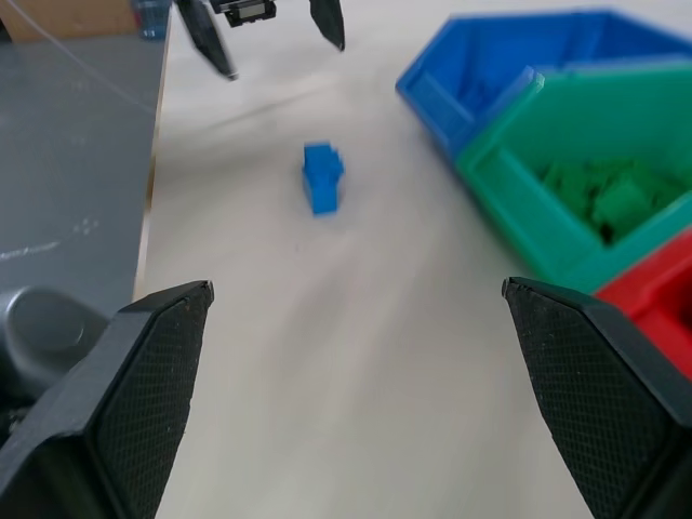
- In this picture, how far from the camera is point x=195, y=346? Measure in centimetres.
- Around 9.0 cm.
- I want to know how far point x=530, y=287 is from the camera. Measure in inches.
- Around 3.6 in.
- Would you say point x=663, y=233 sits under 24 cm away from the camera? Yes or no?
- Yes.
